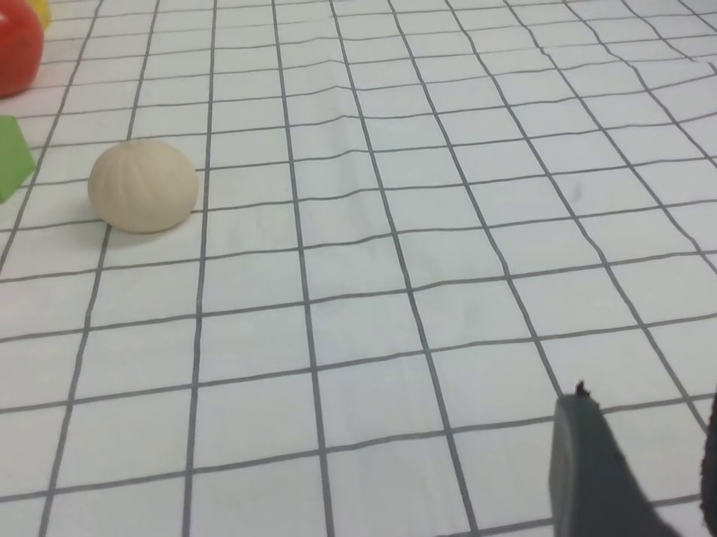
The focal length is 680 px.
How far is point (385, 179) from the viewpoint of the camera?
1.252 ft

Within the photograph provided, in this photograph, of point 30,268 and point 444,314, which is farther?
point 30,268

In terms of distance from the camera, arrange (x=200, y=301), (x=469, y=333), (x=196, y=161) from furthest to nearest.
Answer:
(x=196, y=161) → (x=200, y=301) → (x=469, y=333)

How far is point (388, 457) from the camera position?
24.8 cm

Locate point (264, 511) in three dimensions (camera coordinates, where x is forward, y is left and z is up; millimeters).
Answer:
(234, 32, -84)

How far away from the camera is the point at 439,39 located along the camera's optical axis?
512mm

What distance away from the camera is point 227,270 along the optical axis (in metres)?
0.330

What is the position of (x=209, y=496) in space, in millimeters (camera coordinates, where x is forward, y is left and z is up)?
(240, 52, -80)

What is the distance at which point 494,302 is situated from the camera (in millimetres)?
304

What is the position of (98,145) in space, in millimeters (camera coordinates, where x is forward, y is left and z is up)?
(419, 156, 74)

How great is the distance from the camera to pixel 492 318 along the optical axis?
0.297 m

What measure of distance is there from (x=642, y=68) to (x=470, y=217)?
0.209m

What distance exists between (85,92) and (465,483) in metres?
0.375

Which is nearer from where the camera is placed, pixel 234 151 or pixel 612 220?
pixel 612 220

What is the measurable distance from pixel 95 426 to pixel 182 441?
0.118 ft

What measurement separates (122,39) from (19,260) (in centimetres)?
25.4

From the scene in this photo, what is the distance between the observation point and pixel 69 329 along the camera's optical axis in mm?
306

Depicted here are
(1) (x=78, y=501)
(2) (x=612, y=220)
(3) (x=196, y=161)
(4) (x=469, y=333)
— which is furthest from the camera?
(3) (x=196, y=161)

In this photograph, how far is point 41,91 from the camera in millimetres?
474

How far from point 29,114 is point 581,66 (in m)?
0.370

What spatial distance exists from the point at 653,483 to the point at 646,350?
0.063 meters

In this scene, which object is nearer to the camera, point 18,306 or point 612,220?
point 18,306

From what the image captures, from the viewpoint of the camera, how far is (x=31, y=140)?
426 mm
